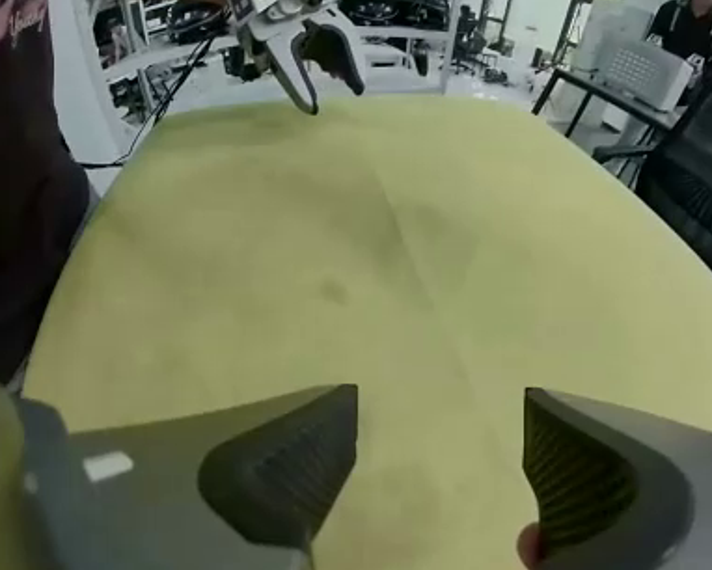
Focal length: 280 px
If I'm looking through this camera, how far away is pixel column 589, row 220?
23.6cm.
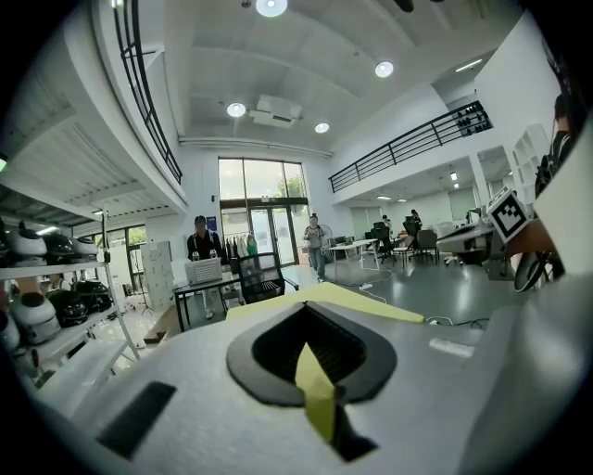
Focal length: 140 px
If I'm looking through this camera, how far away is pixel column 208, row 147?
360.6cm.
